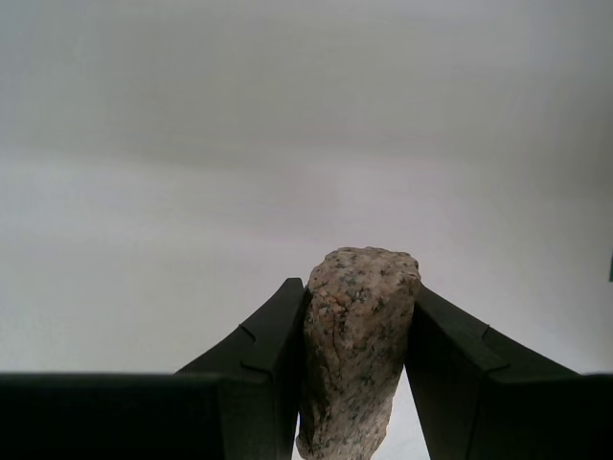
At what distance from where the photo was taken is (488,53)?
0.215m

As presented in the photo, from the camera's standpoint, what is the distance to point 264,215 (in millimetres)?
212

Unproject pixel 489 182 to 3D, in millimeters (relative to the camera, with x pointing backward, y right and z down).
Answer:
(-218, 104, -29)

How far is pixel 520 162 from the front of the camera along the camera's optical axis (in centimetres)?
21.9

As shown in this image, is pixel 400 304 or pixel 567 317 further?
pixel 567 317

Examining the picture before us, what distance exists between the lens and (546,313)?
22.4 cm

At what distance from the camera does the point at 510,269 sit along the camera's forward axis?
8.71 inches

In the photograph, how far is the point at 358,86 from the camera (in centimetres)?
21.1

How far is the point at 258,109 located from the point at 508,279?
0.175 metres

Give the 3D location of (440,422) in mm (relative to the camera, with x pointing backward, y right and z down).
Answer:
(-74, 25, 37)

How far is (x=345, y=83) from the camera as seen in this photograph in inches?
8.30

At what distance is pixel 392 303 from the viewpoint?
0.084 meters

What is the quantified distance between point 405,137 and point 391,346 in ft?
0.508

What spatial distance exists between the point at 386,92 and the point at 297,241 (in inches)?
3.88

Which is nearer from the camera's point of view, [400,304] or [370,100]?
[400,304]

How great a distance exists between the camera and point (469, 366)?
0.061 m

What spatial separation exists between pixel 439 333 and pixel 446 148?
6.57 inches

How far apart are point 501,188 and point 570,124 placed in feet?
0.185

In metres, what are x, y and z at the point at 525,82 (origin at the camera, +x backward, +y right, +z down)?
(-0.217, 0.124, -0.087)

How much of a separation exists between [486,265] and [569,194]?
2.61 inches
